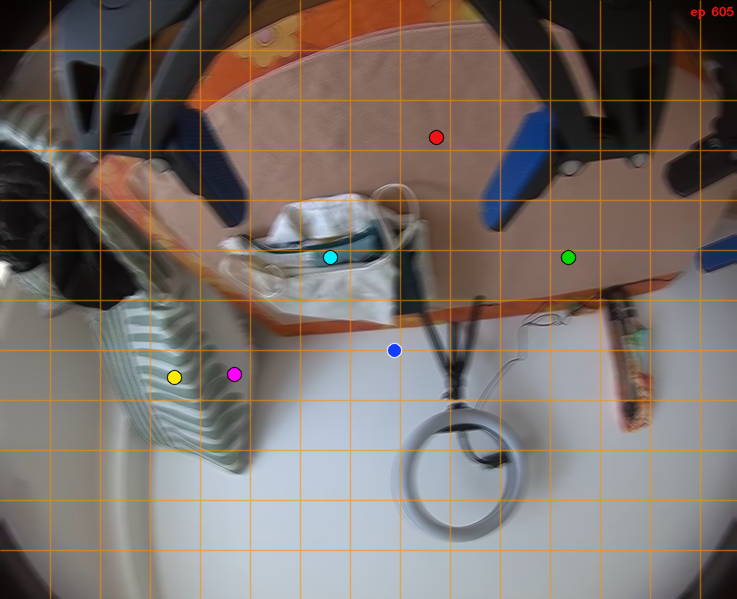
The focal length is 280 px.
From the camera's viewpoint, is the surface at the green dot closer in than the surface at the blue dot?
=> yes
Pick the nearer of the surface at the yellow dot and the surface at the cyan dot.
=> surface at the cyan dot
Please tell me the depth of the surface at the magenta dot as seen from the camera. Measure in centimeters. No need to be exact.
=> 67
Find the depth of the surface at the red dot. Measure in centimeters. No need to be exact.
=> 24
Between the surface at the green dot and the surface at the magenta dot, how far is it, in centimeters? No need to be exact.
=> 79
